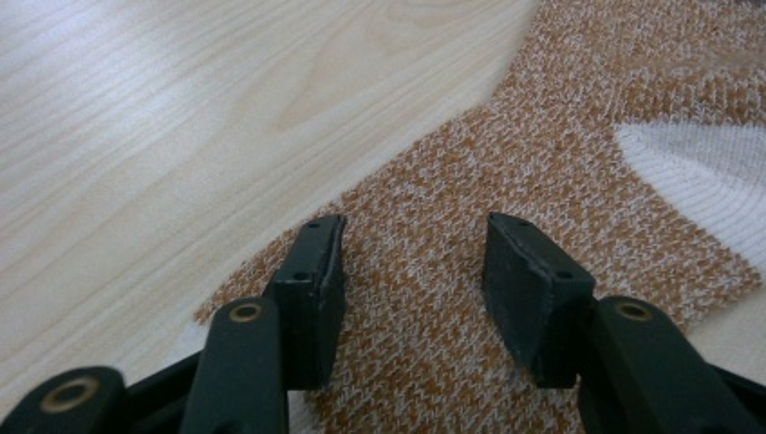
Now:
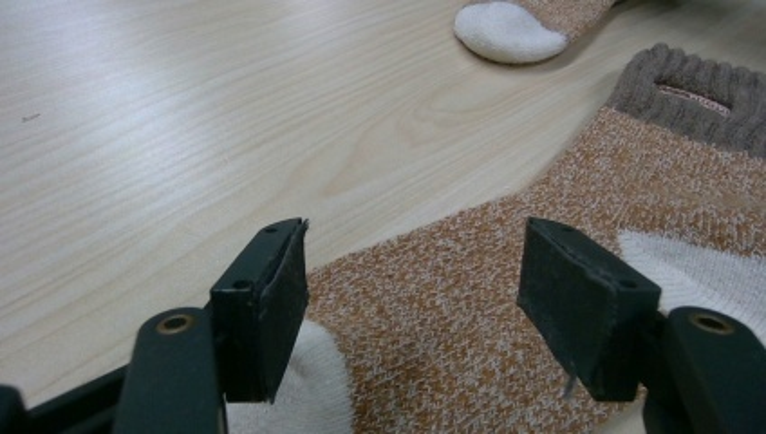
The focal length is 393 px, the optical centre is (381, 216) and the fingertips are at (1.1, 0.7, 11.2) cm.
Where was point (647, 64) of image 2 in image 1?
out of view
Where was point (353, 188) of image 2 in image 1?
[312, 116]
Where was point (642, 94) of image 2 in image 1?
out of view
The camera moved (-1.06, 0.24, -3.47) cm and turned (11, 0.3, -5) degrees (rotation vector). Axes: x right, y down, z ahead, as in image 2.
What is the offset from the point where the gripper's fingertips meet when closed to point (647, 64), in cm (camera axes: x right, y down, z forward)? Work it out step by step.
In image 1: out of view, so can't triangulate
Estimated depth ≈ 24.7 cm
Right of the camera ≈ 17.0 cm
Down from the camera ≈ -9.7 cm
From the fingertips = (right, down, depth) − fingertips = (17.0, -9.7, 24.7) − (1.1, 0.7, 11.2) = (15.9, -10.4, 13.5) cm
Between the fingers? no
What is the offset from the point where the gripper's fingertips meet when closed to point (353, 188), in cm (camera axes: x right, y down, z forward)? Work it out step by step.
In image 1: (312, 116)
Lens distortion: small
Corrected for the turn = (312, 116) rotated by (-11, -0.3, 5) degrees = (318, 188)
Parallax in x = 318 − 353 = -35 px
Pixels from centre = 318 − 381 = -63 px
Depth = (focal length × move right − pixels from centre × move ahead) ÷ parallax = (393 × (-1.06) − (-63) × (-3.47)) ÷ (-35) = (-416.58 − 218.61) ÷ (-35) = -635.19 ÷ (-35) = 18.1 cm
Right of the camera = (x − centre x) × depth ÷ focal length = (353 − 381) × 18.1 ÷ 393 = -1.3 cm
Down from the camera = (y − centre y) × depth ÷ focal length = (188 − 216) × 18.1 ÷ 393 = -1.3 cm
From the fingertips = (right, down, depth) − fingertips = (-1.3, -1.3, 18.1) − (1.1, 0.7, 11.2) = (-2.4, -2.0, 6.9) cm
Between the fingers? no
